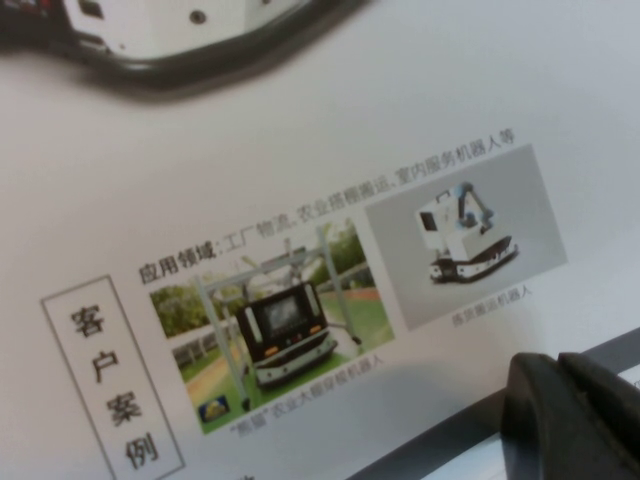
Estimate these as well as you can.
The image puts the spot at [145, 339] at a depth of 10.5cm.
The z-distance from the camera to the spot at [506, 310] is 12.4cm.
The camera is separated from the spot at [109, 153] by 10.5cm.
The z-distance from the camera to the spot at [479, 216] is 12.3cm.
